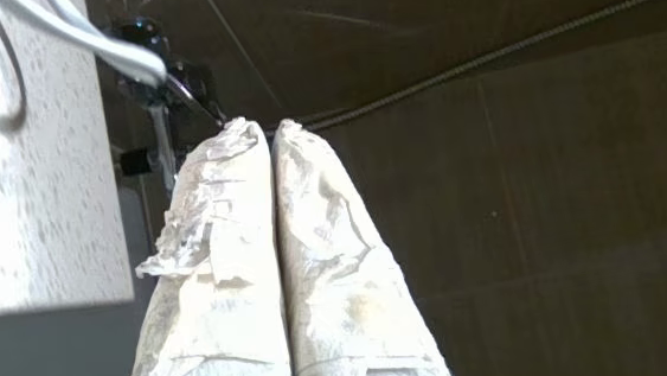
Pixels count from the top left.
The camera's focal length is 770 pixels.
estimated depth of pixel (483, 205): 112.9 cm
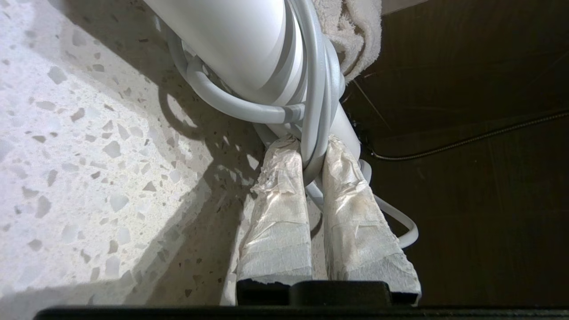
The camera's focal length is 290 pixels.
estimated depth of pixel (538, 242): 78.1 cm
